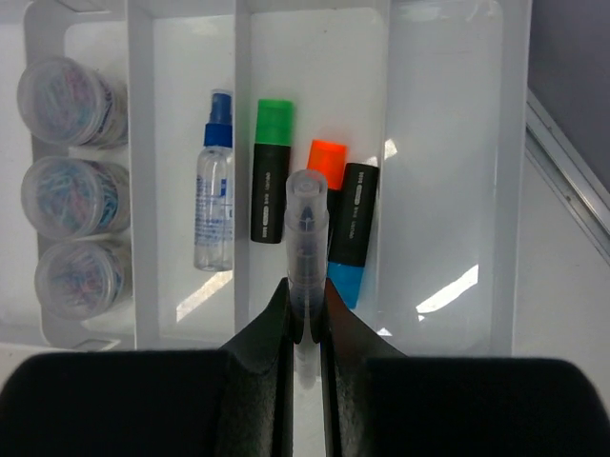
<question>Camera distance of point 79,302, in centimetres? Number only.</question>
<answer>27.4</answer>
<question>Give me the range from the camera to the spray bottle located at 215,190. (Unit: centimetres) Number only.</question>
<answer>27.3</answer>
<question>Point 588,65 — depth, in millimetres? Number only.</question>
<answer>231</answer>
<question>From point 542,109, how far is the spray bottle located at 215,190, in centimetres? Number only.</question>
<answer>25.3</answer>
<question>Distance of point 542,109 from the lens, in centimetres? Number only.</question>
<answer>28.1</answer>
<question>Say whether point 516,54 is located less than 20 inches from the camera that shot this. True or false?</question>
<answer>True.</answer>
